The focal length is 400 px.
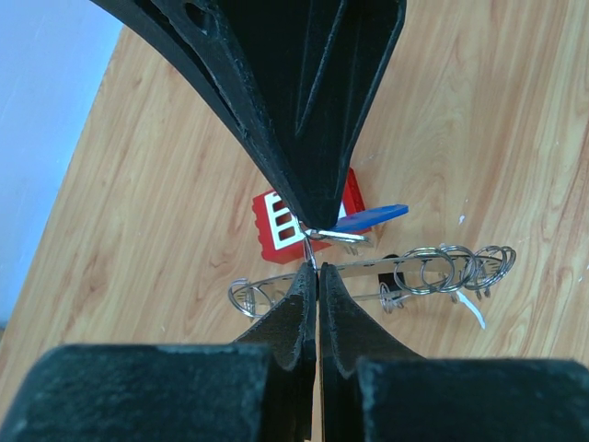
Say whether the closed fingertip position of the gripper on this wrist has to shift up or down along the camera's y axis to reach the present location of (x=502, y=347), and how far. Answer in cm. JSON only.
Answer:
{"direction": "down", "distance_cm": 7.5}

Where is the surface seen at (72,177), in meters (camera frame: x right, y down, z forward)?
(-0.326, -0.064, 0.608)

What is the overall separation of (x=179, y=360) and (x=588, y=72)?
0.372 m

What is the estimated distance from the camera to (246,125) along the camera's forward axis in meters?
0.121

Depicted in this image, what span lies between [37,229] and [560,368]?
2.363 ft

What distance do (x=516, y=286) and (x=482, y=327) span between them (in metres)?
0.040

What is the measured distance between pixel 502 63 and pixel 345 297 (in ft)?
1.023

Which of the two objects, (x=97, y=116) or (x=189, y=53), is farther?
(x=97, y=116)

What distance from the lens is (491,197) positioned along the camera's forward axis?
0.307 metres

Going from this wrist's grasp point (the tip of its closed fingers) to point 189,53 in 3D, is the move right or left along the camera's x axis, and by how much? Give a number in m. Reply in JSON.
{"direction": "left", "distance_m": 0.039}

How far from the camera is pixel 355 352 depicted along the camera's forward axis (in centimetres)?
7.4

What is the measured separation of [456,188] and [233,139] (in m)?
0.256

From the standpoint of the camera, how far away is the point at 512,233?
0.963ft

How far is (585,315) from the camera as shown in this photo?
0.259 meters

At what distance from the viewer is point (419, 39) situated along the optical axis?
14.59 inches

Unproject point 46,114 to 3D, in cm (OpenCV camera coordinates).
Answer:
(-35.8, -15.4, 59.9)

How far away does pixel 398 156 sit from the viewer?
1.165ft

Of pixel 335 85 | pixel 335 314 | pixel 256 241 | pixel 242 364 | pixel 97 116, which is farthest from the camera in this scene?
pixel 97 116

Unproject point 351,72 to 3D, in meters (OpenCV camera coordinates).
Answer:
(0.019, -0.049, 0.131)

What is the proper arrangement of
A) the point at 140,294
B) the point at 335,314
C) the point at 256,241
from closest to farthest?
the point at 335,314
the point at 256,241
the point at 140,294

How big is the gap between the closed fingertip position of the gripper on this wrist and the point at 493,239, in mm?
210

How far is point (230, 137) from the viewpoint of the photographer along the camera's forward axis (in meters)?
0.464

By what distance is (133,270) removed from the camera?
1.632ft

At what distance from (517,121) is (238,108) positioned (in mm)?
280

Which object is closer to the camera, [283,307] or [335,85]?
[283,307]

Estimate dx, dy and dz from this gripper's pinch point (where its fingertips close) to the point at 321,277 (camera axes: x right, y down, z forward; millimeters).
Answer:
(-1, -1, -21)

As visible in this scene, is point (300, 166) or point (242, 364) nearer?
point (242, 364)
